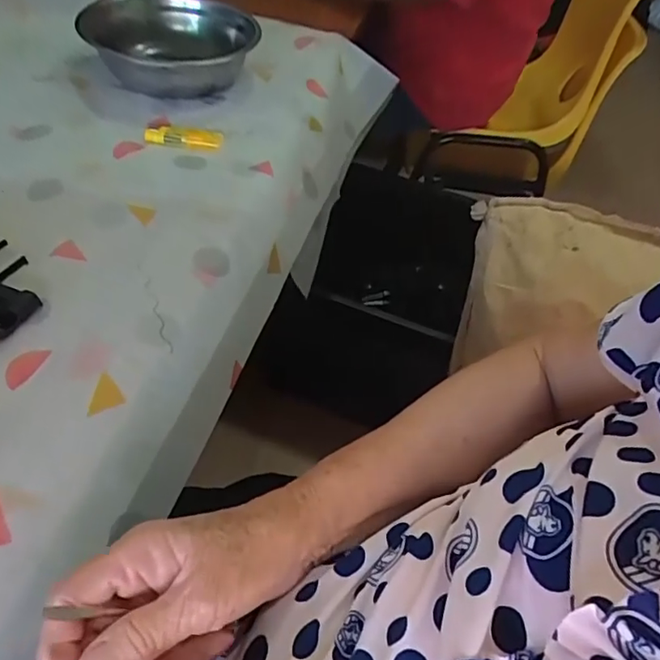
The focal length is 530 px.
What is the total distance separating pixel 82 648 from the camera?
0.227m

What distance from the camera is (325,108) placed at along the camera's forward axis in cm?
70.9

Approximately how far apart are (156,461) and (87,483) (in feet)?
0.145

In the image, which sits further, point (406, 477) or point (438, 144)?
point (438, 144)

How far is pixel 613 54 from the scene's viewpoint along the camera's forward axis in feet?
3.054

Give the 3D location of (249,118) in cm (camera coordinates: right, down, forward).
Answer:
(-10.0, -26.2, 68.0)

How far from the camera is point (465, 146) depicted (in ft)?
3.496

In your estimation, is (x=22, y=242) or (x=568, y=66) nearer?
(x=22, y=242)

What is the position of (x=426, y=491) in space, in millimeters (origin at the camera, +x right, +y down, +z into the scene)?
(57, 96, 312)

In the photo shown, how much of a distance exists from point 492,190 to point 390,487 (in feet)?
3.151

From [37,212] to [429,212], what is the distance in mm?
819

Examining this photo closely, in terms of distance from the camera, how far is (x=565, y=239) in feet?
2.057

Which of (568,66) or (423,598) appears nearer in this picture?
(423,598)

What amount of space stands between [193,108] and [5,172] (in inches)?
9.13

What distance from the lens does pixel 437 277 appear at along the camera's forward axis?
1.125 metres

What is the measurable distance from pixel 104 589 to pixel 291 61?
31.49 inches

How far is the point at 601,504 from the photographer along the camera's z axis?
197 millimetres

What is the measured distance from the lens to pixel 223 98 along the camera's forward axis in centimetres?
65.7

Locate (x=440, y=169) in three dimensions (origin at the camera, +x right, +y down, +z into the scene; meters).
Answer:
(0.220, -0.317, 1.087)

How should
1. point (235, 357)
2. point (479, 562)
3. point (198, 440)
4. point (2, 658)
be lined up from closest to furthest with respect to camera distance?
point (479, 562), point (2, 658), point (198, 440), point (235, 357)

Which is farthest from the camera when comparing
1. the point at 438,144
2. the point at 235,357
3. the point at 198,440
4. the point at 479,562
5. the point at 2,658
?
the point at 438,144

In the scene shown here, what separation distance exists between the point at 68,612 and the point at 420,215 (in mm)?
1015

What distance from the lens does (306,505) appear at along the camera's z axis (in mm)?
272
